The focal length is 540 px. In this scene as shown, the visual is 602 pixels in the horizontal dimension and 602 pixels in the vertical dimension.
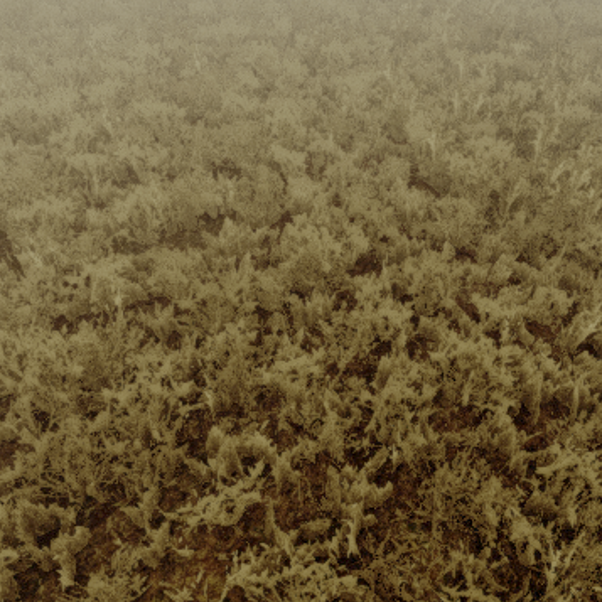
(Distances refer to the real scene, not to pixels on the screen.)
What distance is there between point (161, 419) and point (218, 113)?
4399 mm

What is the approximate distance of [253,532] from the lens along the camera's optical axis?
160 inches

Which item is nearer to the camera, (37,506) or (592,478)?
(592,478)

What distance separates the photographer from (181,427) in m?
4.17

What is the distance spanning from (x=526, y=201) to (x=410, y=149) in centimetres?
180

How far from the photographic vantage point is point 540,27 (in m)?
10.1

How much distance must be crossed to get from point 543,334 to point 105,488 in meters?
3.91

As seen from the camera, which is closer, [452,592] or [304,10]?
[452,592]

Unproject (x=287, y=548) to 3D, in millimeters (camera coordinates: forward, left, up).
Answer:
(3391, 37, -1389)

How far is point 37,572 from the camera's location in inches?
157

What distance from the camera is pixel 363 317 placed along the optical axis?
4614 millimetres

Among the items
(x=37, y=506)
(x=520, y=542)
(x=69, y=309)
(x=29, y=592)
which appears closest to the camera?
(x=520, y=542)

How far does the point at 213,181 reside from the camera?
6310 millimetres

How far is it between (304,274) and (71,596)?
289 cm

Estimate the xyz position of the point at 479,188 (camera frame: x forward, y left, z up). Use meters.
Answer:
(5.97, -2.11, 1.33)

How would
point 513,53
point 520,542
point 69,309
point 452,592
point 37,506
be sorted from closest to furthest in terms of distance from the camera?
point 452,592 < point 520,542 < point 37,506 < point 69,309 < point 513,53

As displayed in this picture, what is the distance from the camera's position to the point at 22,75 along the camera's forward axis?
27.3ft

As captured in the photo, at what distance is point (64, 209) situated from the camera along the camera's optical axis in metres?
5.71

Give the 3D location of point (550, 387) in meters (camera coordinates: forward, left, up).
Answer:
(4.39, -2.11, -0.72)

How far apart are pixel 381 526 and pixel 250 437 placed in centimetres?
113

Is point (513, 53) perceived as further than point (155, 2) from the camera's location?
No

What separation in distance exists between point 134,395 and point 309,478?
54.9 inches

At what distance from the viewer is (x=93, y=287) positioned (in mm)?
5113
